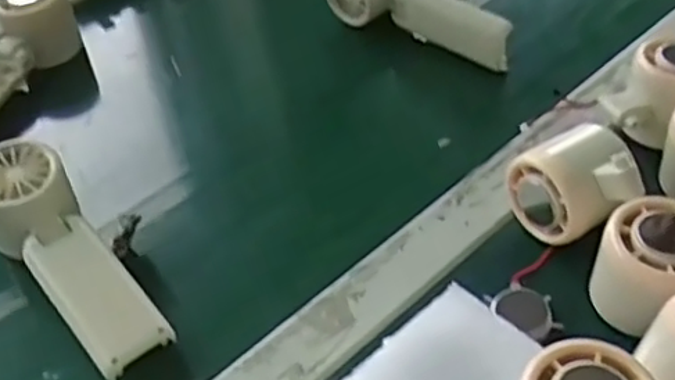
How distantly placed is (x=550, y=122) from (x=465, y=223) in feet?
0.383

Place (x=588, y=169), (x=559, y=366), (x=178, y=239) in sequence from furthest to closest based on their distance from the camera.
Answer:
1. (x=178, y=239)
2. (x=588, y=169)
3. (x=559, y=366)

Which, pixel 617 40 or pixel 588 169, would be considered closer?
pixel 588 169

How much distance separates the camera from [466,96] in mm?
587

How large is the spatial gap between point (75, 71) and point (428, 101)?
30.3cm

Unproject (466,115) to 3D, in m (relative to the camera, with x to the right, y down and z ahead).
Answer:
(0.093, -0.054, 0.569)

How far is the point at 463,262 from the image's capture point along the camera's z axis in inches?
18.10

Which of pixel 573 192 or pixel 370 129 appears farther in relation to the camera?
pixel 370 129

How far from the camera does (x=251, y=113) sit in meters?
0.592

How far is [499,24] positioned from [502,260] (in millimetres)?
200

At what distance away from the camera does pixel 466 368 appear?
37.7cm

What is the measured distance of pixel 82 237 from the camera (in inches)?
17.82

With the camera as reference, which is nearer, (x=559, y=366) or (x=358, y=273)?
(x=559, y=366)

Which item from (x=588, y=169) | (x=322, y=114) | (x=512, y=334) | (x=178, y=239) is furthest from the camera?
(x=322, y=114)

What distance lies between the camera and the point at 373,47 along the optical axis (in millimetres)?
638

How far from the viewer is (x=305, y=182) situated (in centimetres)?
52.1

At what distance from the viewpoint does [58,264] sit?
1.449 feet

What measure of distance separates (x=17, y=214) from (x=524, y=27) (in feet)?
1.329

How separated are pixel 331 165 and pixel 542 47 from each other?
0.211 m

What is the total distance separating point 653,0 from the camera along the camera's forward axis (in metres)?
0.647

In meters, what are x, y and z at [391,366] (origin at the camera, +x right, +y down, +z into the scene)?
(0.026, 0.085, 0.379)

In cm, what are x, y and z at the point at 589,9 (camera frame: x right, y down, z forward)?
(20.8, -14.9, 64.8)

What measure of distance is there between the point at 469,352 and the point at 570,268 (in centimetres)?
10.2
